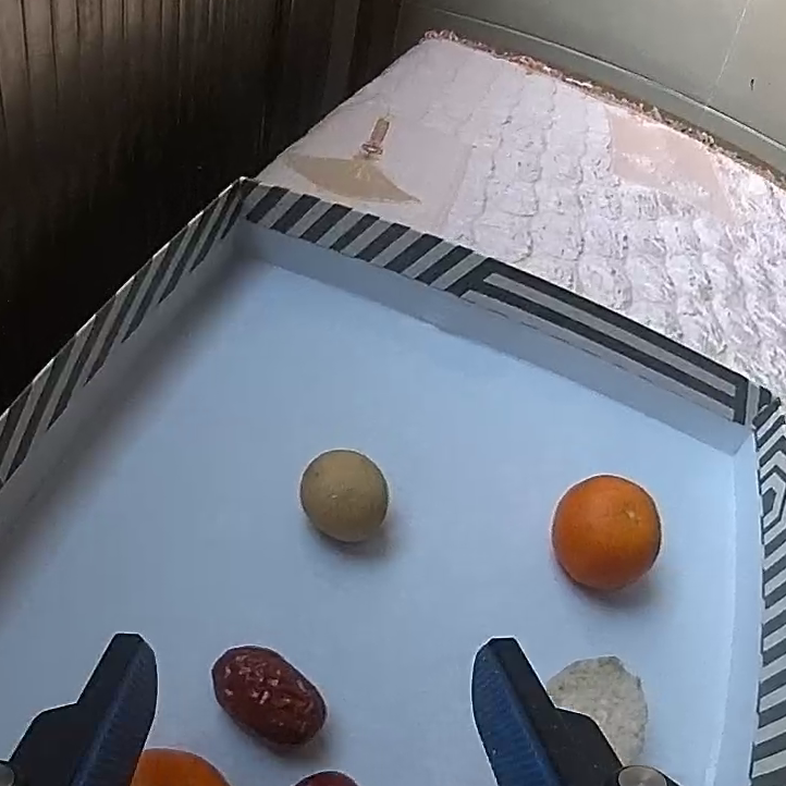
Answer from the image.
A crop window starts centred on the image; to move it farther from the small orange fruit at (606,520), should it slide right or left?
Left.
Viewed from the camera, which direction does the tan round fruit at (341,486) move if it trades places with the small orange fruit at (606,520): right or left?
Right.
